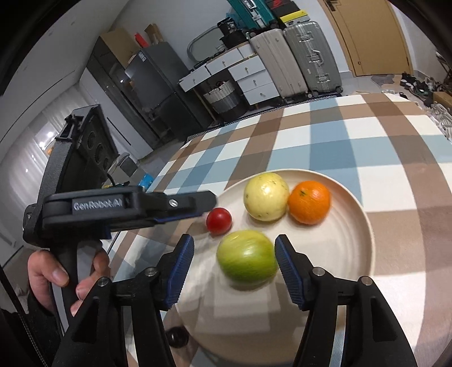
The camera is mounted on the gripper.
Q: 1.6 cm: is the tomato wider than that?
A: Yep
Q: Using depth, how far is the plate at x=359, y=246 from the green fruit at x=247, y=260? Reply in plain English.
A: approx 9.7 cm
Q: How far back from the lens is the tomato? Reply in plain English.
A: The depth is 19.7 cm.
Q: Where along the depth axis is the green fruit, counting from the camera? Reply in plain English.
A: Its depth is about 12.9 cm.
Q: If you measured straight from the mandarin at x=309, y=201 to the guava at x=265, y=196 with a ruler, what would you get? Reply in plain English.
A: About 4.3 cm.
